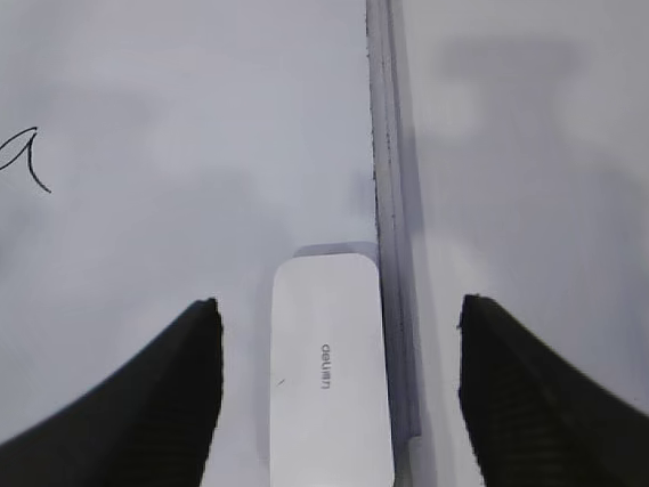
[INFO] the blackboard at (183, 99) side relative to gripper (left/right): left
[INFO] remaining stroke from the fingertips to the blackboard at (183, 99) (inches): 13
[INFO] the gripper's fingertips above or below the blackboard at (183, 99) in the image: below
